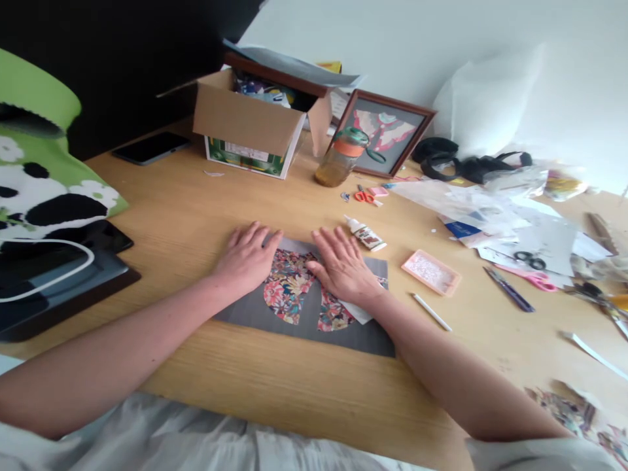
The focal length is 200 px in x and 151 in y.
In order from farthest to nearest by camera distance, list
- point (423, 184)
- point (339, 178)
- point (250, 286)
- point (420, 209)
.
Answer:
1. point (423, 184)
2. point (420, 209)
3. point (339, 178)
4. point (250, 286)

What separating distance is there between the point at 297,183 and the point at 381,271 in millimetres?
324

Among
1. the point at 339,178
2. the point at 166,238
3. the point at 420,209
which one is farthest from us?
the point at 420,209

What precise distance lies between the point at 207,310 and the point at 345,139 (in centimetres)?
45.8

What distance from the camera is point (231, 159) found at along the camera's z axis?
1.463 ft

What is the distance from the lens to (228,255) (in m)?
0.283

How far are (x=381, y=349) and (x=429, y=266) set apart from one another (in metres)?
0.237

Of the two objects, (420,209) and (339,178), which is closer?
(339,178)

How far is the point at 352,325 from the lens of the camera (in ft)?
1.015

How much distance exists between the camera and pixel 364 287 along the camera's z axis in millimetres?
316

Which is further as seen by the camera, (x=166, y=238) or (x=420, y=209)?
(x=420, y=209)

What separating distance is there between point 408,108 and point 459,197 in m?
0.367

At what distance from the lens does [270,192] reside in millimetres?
456

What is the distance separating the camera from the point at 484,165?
0.799m

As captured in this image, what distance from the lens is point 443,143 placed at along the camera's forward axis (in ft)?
2.783

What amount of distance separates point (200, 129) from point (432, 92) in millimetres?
910

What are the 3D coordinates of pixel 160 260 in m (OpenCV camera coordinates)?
(-0.225, 0.048, 0.272)

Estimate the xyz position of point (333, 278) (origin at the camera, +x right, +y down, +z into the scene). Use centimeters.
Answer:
(2.7, 8.6, 32.3)

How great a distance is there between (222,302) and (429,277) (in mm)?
380

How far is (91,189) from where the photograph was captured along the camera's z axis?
0.788ft

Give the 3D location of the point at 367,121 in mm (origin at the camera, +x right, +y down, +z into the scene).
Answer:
(133, -391, 551)

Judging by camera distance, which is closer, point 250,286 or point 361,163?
point 250,286

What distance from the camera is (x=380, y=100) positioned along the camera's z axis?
525 mm
